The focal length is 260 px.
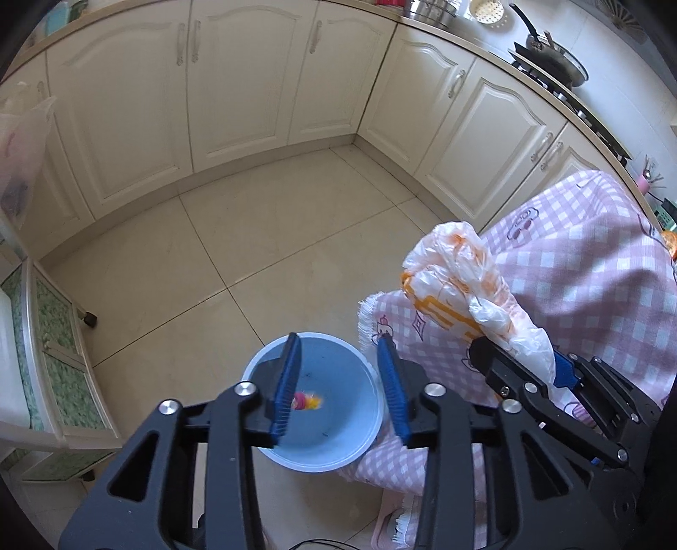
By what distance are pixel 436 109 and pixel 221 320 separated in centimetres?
112.6

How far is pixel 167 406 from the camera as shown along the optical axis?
0.06 meters

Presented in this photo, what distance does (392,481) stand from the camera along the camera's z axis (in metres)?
0.26

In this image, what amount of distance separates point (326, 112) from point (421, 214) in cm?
64.2

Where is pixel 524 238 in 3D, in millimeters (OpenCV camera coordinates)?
(250, -50, 286)

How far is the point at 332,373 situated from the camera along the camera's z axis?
0.55m

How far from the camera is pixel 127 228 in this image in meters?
0.72

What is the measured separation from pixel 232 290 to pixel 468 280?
0.72 meters

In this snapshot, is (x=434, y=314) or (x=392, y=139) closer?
(x=434, y=314)

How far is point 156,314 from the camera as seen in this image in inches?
24.56

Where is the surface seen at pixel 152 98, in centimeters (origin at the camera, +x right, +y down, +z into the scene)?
(-54.7, -51.9, 48.5)

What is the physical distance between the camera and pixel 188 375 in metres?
0.57

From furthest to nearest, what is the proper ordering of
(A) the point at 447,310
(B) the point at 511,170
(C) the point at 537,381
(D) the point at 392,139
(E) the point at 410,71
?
(D) the point at 392,139 > (E) the point at 410,71 > (B) the point at 511,170 > (A) the point at 447,310 > (C) the point at 537,381

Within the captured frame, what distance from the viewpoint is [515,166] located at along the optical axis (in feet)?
2.48

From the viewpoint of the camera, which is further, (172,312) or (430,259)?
(172,312)

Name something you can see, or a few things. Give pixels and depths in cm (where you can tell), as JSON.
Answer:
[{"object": "green-fronted low cabinet", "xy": [55, 360]}, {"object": "light blue bin", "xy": [338, 402], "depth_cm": 58.5}, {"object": "pink checked cloth", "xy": [571, 275]}]

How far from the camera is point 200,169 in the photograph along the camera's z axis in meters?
0.84

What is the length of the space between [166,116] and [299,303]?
746 mm
